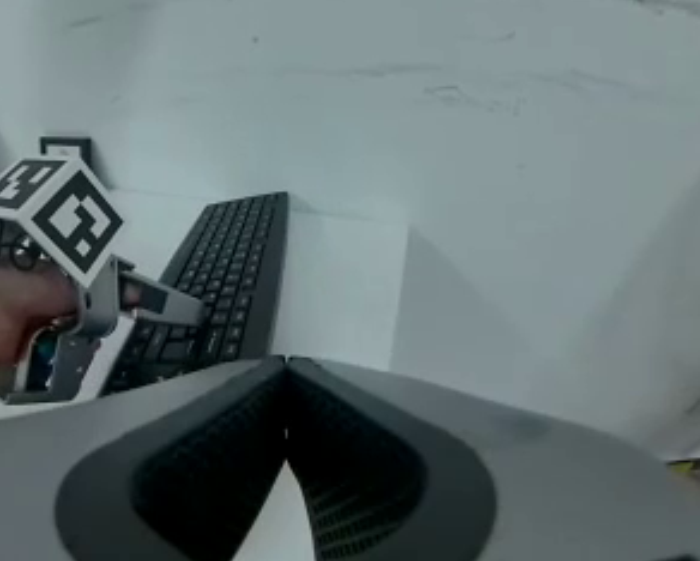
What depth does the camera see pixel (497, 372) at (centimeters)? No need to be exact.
Approximately 68 centimeters.

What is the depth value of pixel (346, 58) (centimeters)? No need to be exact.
Approximately 37 centimeters.

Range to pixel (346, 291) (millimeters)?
Approximately 445 millimeters.

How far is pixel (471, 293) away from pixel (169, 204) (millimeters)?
Approximately 514 millimeters.

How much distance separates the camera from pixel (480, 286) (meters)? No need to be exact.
Approximately 0.56 meters.

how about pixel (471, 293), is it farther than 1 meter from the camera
No.

